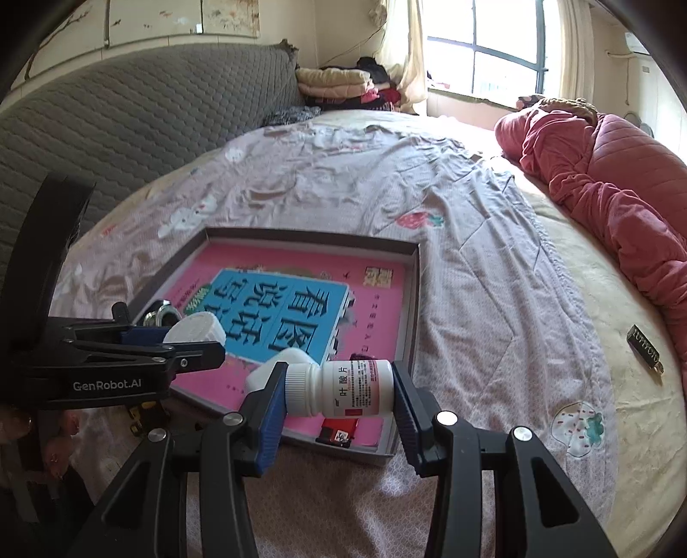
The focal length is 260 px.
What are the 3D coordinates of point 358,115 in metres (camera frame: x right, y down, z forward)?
(0.104, -1.071, 1.250)

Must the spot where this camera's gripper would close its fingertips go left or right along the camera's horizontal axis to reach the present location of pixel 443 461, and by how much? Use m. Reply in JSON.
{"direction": "right", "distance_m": 0.029}

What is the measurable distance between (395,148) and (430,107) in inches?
85.47

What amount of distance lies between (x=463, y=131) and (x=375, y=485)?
1349 mm

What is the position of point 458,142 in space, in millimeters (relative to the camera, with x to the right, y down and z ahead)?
(410, -548, 730)

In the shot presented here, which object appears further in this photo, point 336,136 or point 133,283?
point 336,136

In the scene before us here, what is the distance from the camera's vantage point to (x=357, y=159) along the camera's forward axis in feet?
1.88

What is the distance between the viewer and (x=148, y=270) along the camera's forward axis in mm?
326

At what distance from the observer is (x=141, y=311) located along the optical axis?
252 mm

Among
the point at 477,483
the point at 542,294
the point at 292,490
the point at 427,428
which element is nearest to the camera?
the point at 477,483

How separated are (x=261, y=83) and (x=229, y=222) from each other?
123.2 cm

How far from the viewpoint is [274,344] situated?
0.23m

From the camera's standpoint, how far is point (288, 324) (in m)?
0.25

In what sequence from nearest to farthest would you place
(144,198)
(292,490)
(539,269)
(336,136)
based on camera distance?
(292,490), (539,269), (144,198), (336,136)

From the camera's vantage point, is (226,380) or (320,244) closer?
(226,380)

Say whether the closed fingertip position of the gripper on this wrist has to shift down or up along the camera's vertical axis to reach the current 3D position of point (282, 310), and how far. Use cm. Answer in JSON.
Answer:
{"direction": "up", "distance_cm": 2.7}

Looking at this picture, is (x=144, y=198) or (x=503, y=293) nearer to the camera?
(x=503, y=293)

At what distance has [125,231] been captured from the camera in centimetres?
41.8

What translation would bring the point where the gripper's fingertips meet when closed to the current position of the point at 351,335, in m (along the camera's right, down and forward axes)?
(0.009, -0.005, 0.107)

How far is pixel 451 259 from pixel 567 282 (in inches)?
7.78

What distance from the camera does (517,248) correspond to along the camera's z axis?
0.33m

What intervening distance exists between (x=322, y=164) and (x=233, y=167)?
0.811 feet

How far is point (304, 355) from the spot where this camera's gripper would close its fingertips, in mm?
79

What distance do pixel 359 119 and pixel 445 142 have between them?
63.0 cm

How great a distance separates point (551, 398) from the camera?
172mm

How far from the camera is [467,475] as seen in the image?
51 millimetres

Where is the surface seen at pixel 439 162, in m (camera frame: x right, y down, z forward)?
(0.231, -0.323, 0.528)
